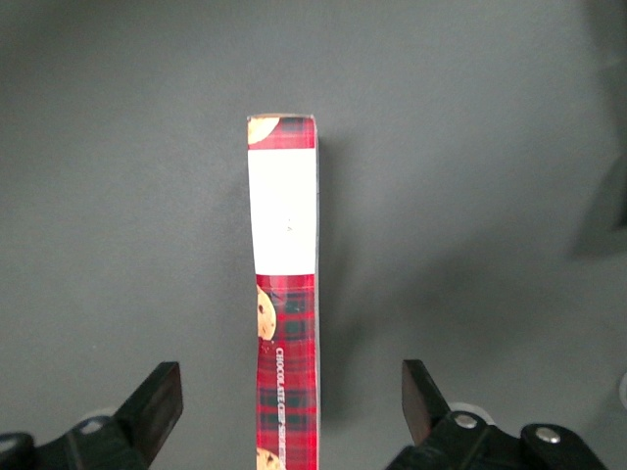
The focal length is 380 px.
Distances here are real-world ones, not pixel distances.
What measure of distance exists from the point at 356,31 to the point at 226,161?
0.139 meters

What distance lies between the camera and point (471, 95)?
0.928ft

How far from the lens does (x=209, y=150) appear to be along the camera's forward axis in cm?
30.2

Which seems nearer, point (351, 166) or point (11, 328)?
point (351, 166)

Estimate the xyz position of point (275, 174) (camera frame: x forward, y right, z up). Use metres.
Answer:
(0.208, -0.022, 0.036)

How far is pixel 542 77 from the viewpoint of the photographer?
0.277 m

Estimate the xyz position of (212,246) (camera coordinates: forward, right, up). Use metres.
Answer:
(0.310, -0.085, -0.005)

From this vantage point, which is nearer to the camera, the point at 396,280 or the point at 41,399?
the point at 396,280

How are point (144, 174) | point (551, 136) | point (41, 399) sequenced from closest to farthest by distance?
point (551, 136) < point (144, 174) < point (41, 399)

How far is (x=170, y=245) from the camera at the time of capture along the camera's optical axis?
31.3 centimetres

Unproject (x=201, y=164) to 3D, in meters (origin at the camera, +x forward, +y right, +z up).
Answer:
(0.303, -0.092, 0.061)

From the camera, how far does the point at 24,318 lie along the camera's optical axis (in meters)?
0.329

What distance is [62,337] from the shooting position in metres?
0.328

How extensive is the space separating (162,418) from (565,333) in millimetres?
297

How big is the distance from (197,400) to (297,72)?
282mm

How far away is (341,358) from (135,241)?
7.71 inches

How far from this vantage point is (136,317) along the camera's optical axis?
1.054 ft

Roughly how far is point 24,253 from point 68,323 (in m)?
0.070

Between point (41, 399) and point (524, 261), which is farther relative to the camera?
point (41, 399)

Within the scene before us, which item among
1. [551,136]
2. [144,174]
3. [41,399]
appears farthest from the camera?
[41,399]

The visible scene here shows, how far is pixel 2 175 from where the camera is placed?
12.48 inches

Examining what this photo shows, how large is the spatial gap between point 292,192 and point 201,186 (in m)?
0.126

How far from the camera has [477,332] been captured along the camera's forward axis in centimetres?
30.1
